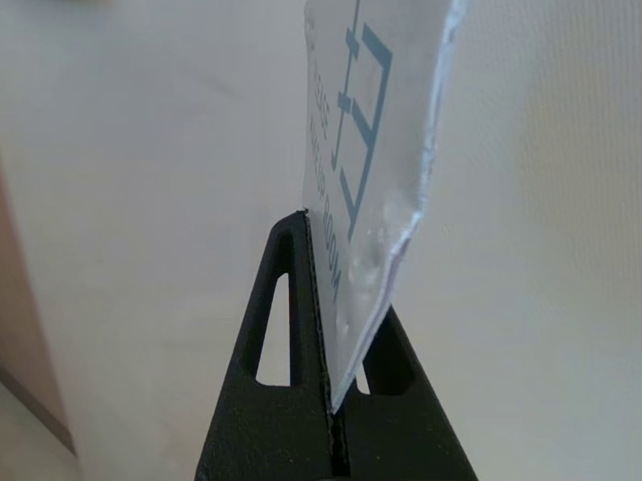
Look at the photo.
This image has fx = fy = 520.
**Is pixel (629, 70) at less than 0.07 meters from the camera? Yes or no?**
No

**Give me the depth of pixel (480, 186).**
Approx. 174 millimeters

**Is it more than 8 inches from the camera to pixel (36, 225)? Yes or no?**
Yes

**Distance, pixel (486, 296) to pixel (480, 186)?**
Approx. 45 millimeters

